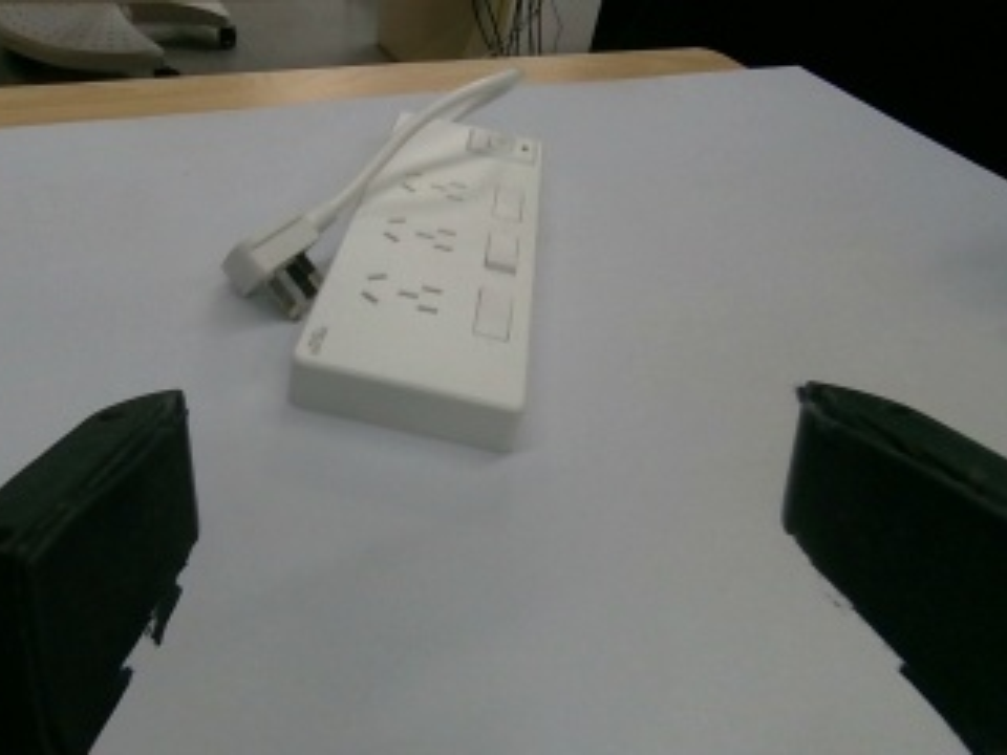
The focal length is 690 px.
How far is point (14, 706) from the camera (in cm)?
6.2
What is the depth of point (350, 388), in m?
0.249
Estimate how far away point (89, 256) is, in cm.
30.4
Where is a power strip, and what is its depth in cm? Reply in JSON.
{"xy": [410, 353], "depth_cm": 25.4}
